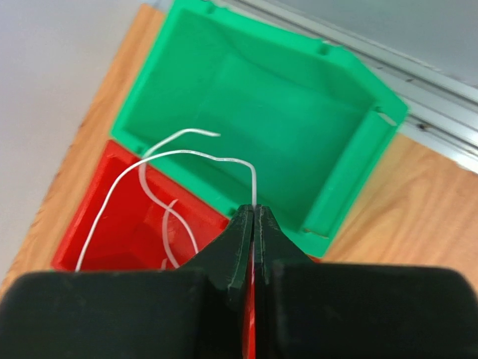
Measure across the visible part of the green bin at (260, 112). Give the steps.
Actual size ≈ 18.2 cm
Edges: (151, 50), (369, 176)
Size in pixels = √((369 − 151)² + (176 − 50)²) = 252 px
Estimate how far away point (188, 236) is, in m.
0.302
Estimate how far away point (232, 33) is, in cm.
23.1
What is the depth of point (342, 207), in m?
0.218
